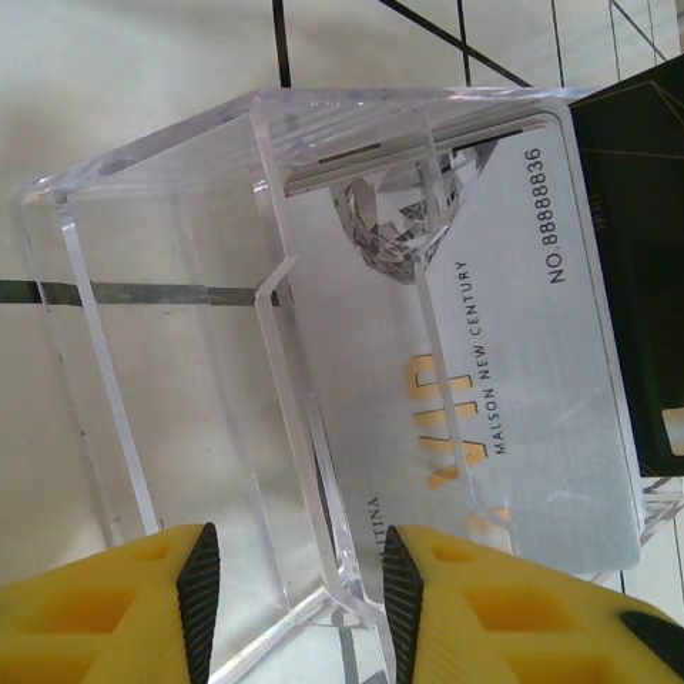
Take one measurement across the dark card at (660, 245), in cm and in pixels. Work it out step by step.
Physical size ≈ 7.9 cm
Edge pixels: (660, 64), (660, 475)
Size in the image = 475 − 64 = 411 px
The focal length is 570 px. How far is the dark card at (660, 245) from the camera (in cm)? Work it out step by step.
Depth = focal length × physical size / size in the image = 570 × 7.9 / 411 = 11.0 cm
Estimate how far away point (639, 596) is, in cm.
29.1
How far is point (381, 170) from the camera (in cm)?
11.0
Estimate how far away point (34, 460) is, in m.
0.10
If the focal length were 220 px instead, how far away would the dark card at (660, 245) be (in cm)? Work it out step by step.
Depth = focal length × physical size / size in the image = 220 × 7.9 / 411 = 4.2 cm
